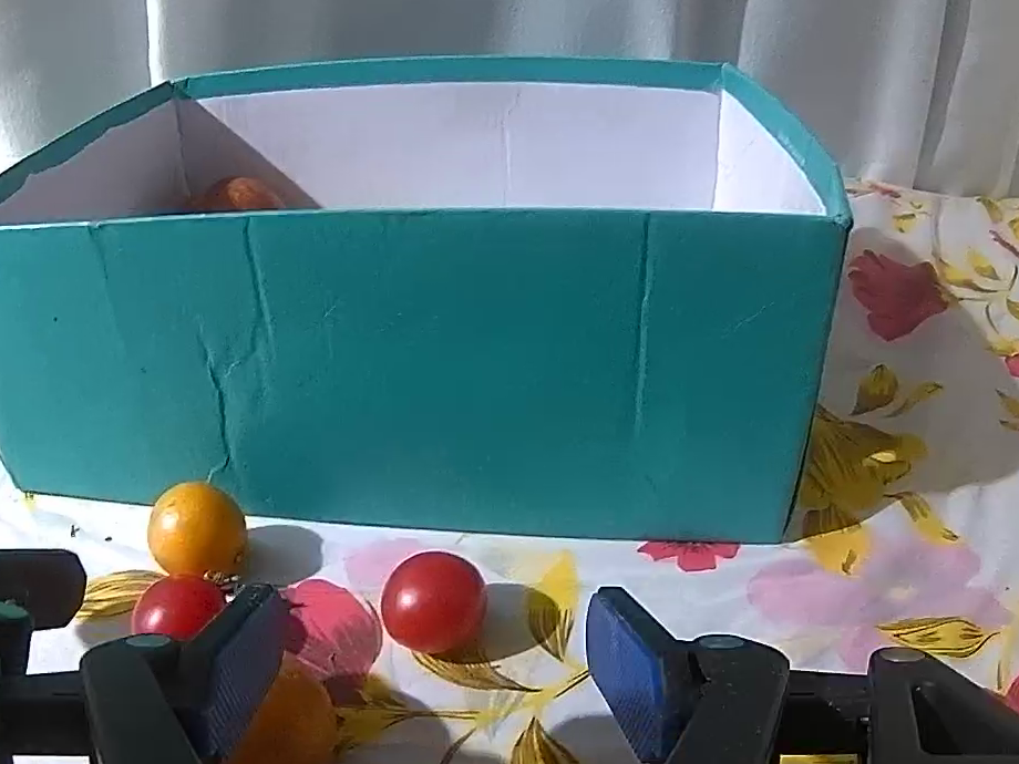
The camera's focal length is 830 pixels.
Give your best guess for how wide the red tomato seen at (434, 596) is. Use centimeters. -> Looks like 2.8 cm.
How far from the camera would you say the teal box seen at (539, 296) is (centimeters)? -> The teal box seen at (539, 296) sits about 21.1 cm away.
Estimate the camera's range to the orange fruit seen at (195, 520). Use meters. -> 0.239 m from the camera.
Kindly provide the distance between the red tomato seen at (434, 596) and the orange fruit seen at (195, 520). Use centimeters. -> Somewhere around 7.6 cm.
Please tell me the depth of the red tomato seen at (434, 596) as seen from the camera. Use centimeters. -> It's roughly 21.6 cm from the lens.
